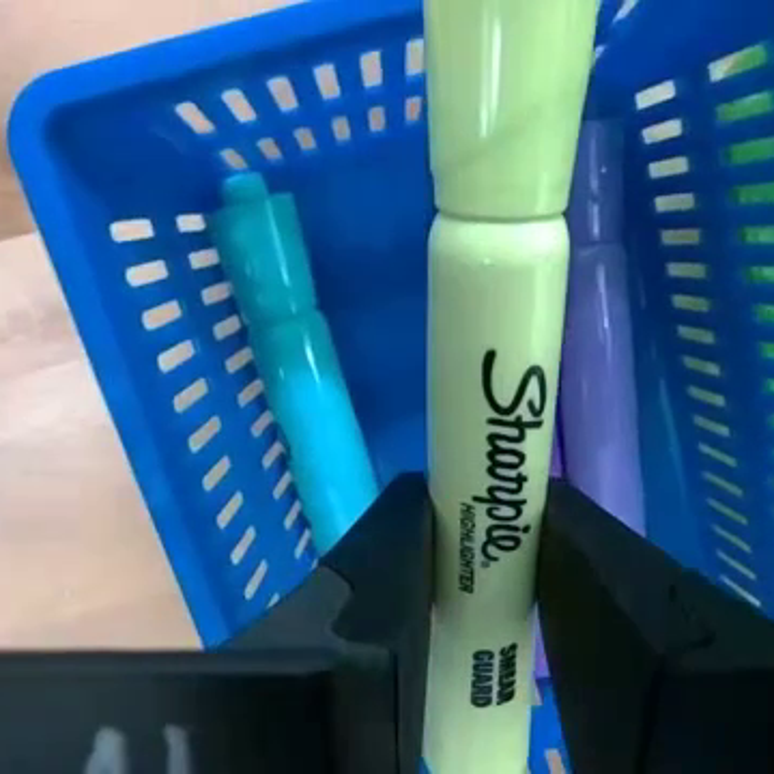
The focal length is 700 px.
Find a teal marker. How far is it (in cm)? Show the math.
Pixel: (289, 323)
Opposite edges: (259, 368), (333, 346)
Size in the image = sqrt((333 - 259)^2 + (368 - 346)^2) = 77 px
Real size ≈ 1.5 cm
Depth = focal length * real size / size in the image = 700 * 1.5 / 77 = 13.6 cm
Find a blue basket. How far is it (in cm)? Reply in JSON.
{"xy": [125, 151], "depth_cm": 10.3}
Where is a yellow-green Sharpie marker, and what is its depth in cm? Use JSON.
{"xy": [499, 259], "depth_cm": 7.2}
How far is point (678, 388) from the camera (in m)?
0.159
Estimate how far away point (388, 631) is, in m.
0.061
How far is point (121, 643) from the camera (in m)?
0.171
